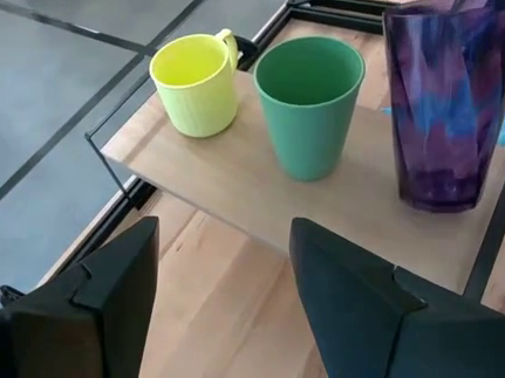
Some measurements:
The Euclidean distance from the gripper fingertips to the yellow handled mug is thirty-six centimetres.
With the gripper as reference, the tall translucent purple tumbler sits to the right.
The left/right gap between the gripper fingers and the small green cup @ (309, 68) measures nine centimetres right.
